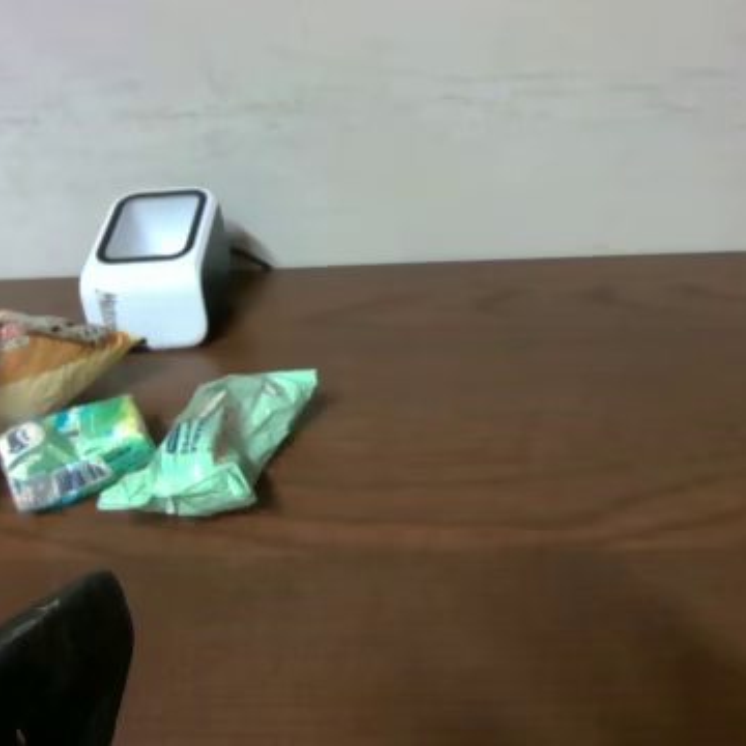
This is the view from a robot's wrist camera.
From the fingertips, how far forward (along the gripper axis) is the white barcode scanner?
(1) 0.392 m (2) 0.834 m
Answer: 1
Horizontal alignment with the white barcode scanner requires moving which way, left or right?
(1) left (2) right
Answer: 1
